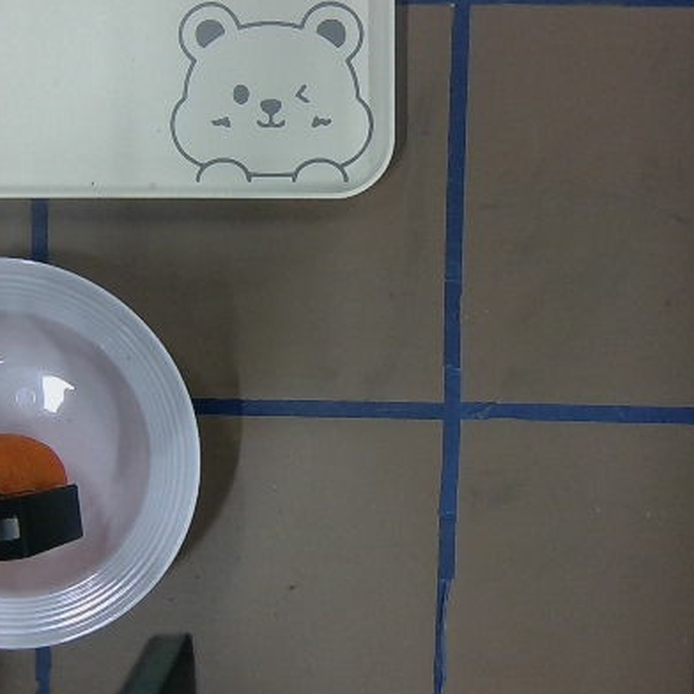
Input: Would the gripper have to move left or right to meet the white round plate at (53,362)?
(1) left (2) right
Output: (1)
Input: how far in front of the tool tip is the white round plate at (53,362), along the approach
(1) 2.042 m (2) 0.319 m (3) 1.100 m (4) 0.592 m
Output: (2)
